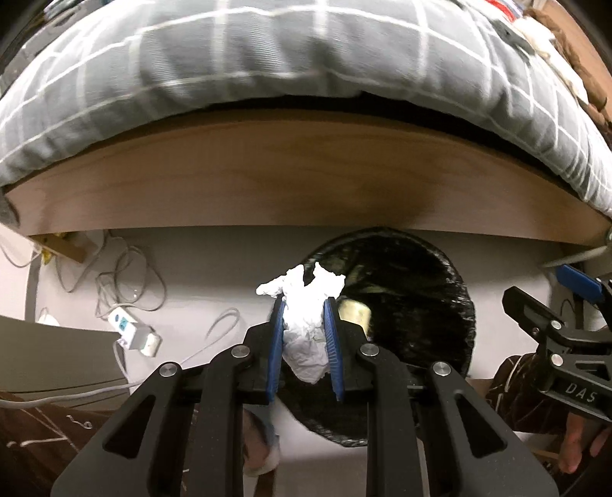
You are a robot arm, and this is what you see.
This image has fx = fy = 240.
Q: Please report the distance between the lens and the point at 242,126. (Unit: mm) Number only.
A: 137
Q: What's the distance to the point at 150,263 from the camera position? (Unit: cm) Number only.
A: 51.1
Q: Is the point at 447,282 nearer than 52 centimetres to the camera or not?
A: Yes
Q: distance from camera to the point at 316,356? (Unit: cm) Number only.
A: 10.6
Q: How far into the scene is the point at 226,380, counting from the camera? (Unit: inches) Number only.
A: 2.4
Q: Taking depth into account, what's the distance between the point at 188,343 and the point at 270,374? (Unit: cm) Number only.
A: 50.2
